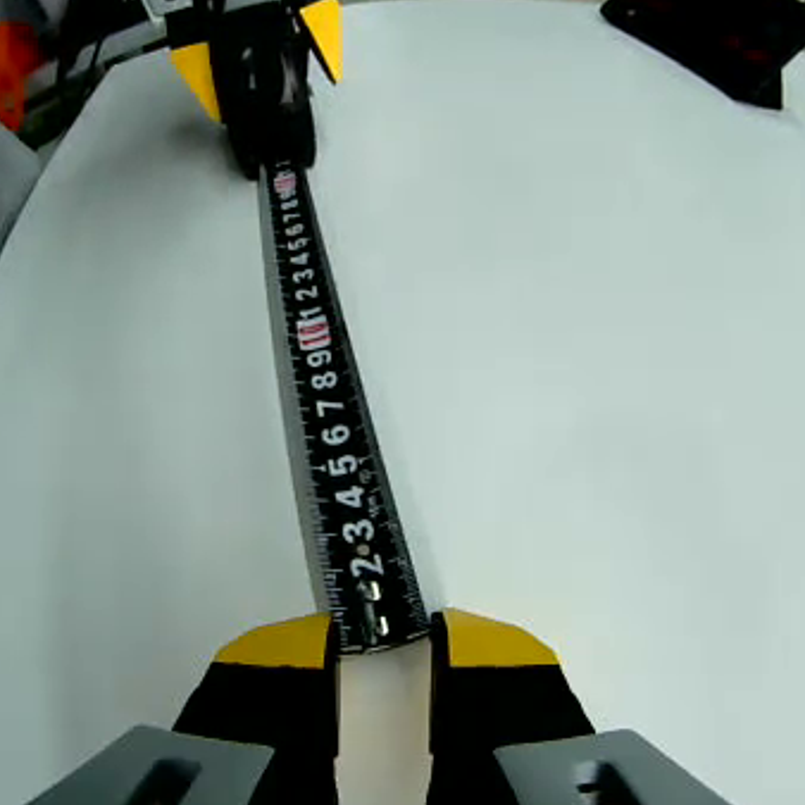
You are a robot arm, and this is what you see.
width across the black tape measure:
2.4 centimetres
the black tape measure z-depth:
11.7 centimetres
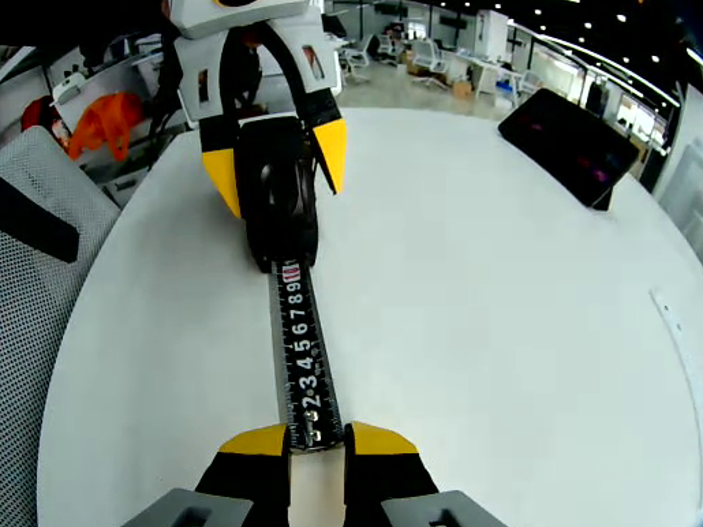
the black tape measure z-depth:
12.5 centimetres
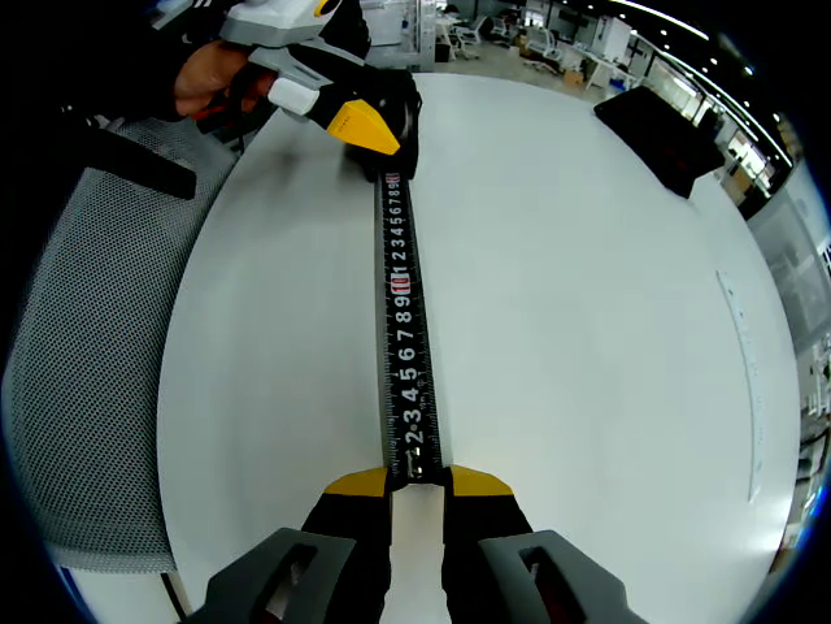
the tape measure z-depth:
12.1 centimetres
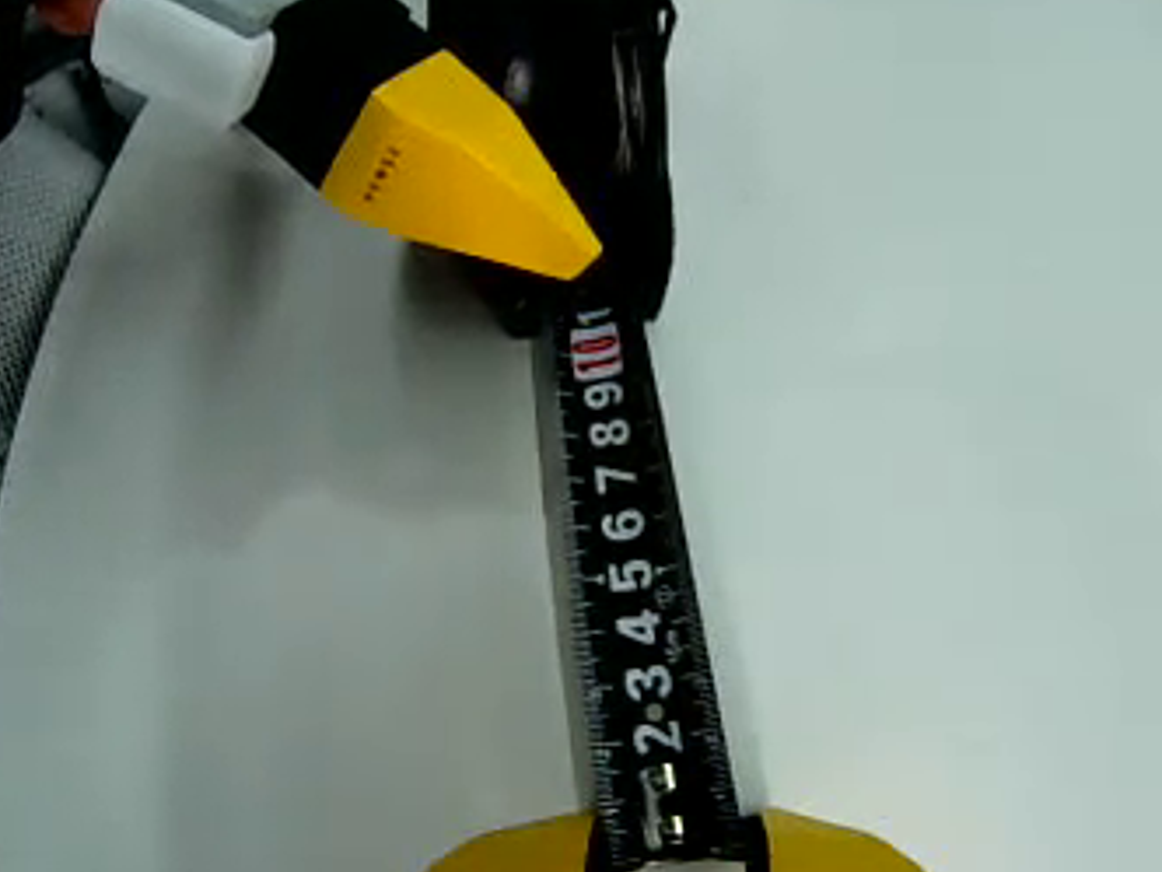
the tape measure z-depth:
10.9 centimetres
